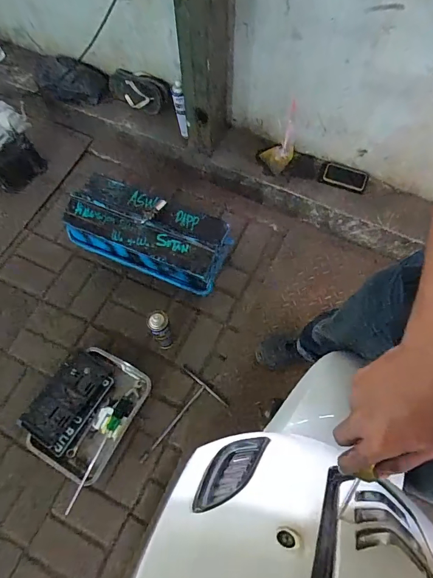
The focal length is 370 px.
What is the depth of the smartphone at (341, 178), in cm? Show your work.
Opposite edges: (321, 171), (367, 184)
Physical span across the view ~ 17.4 cm
Apparent span = sqrt((367 - 321)**2 + (184 - 171)**2) = 48 px
Depth = focal length * physical span / apparent span = 370 * 17.4 / 48 = 134.1 cm
